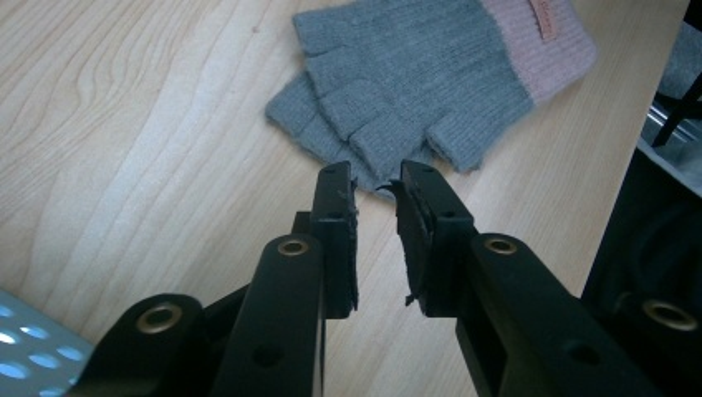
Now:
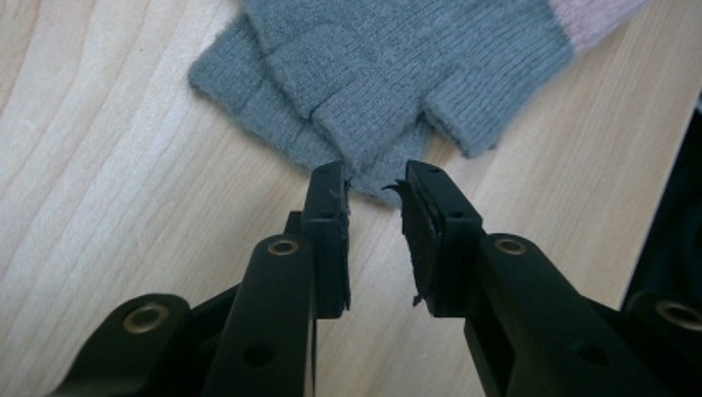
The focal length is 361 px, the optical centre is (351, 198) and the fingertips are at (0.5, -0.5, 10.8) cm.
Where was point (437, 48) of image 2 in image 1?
[436, 97]
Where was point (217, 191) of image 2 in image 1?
[278, 190]
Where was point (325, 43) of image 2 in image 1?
[360, 91]
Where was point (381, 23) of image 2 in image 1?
[398, 80]
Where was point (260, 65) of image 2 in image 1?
[314, 104]
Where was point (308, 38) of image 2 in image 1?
[349, 88]
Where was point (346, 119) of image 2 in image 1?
[373, 141]
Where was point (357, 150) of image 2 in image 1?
[380, 163]
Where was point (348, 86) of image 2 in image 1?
[374, 120]
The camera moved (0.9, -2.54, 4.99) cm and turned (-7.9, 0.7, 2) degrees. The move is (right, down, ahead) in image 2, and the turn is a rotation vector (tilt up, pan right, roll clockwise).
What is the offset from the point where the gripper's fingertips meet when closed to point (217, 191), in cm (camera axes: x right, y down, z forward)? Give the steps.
Match in image 1: (278, 190)
Lens distortion: small
With the camera's turn undone = (278, 190) rotated by (7.9, -0.7, -2) degrees = (271, 142)
Shift in x = 271 - 217 = 54 px
Pixels from centre = 271 - 351 = -80 px
Depth = (focal length · move right - pixels from centre · move ahead) / shift = (361 · 0.9 - (-80) · 4.99) / 54 = (324.9 - (-399.2)) / 54 = 724.1 / 54 = 13.4 cm
Right of the camera = (x - centre x) · depth / focal length = (217 - 351) · 13.4 / 361 = -5.0 cm
Down from the camera = (y - centre y) · depth / focal length = (191 - 198) · 13.4 / 361 = -0.3 cm
From the fingertips = (right, down, depth) - fingertips = (-5.0, -0.3, 13.4) - (0.5, -0.5, 10.8) = (-5.5, 0.2, 2.6) cm
Between the fingers? no
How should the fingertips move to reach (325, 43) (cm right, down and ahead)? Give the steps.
Match in image 1: (360, 91)
Lens distortion: small
With the camera's turn undone = (360, 91) rotated by (7.9, -0.7, -2) degrees = (351, 34)
Shift in x = 351 - 325 = 26 px
Pixels from centre = 351 - 351 = 0 px
Depth = (focal length · move right - pixels from centre · move ahead) / shift = (361 · 0.9 - 0 · 4.99) / 26 = (324.9 - 0) / 26 = 324.9 / 26 = 12.5 cm
Right of the camera = (x - centre x) · depth / focal length = (325 - 351) · 12.5 / 361 = -0.9 cm
Down from the camera = (y - centre y) · depth / focal length = (43 - 198) · 12.5 / 361 = -5.4 cm
From the fingertips = (right, down, depth) - fingertips = (-0.9, -5.4, 12.5) - (0.5, -0.5, 10.8) = (-1.4, -4.9, 1.7) cm
Between the fingers? no
